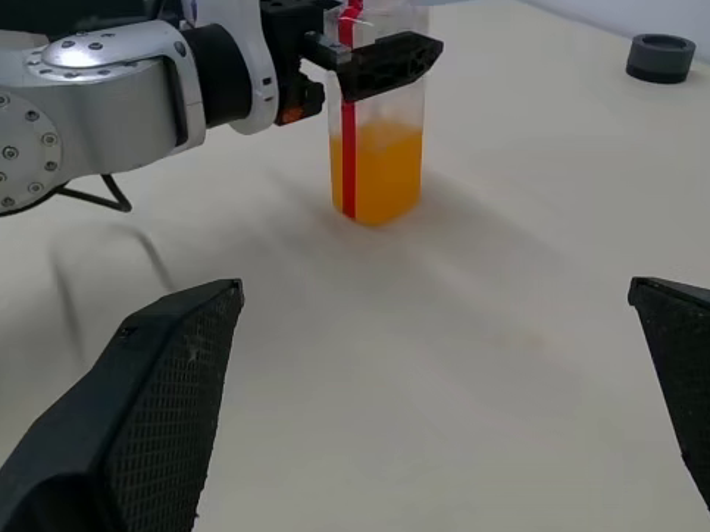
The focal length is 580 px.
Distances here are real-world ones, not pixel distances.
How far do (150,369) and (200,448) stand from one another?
20 millimetres

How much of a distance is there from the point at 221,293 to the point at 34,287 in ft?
0.95

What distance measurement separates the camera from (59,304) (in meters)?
0.33

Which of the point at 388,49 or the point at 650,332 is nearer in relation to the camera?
the point at 650,332

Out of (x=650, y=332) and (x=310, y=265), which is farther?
(x=310, y=265)

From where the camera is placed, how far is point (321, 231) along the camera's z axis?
0.39m

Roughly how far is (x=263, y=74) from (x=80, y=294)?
162mm

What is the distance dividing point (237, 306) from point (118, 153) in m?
0.20

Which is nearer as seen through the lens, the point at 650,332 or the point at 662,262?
the point at 650,332

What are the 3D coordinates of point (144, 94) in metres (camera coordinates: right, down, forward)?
(-0.095, -0.078, 0.262)

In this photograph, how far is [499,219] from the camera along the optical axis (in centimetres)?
40.0

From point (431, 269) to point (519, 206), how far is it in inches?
4.05

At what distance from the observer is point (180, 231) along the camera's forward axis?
1.248ft

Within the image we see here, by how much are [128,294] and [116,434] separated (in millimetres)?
291

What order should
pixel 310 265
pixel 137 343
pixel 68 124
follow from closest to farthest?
pixel 137 343, pixel 68 124, pixel 310 265

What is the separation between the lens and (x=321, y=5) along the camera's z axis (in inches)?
12.04

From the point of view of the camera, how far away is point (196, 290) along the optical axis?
95mm

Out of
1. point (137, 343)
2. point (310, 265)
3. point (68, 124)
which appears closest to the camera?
point (137, 343)

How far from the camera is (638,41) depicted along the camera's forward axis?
0.59 m

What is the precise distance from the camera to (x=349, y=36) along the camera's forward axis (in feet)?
0.97

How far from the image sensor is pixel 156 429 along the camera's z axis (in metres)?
0.07

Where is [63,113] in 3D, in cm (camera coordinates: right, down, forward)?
(-12.5, -6.5, 24.8)

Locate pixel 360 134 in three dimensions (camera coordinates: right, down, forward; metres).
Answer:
(0.003, -0.079, 0.343)
